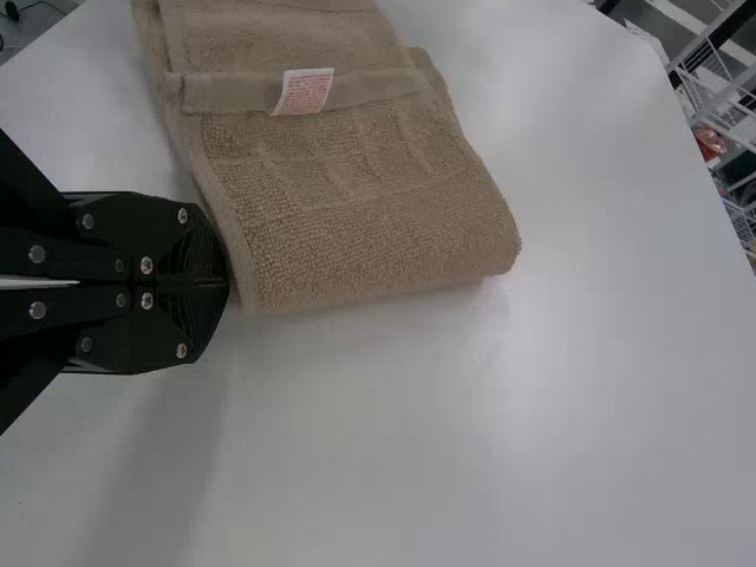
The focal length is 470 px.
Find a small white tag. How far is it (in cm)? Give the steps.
Location: (305, 89)
Edge pixels: (301, 70), (304, 113)
Span in pixels = √((304 − 301)² + (113 − 70)²) = 43 px
Actual span ≈ 2.5 cm
Depth = focal length × actual span / span in pixels = 470 × 2.5 / 43 = 27.3 cm
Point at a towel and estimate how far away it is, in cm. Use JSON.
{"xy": [366, 197], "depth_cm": 26.9}
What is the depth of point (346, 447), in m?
0.205
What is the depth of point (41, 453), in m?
0.161
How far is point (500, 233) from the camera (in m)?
0.295
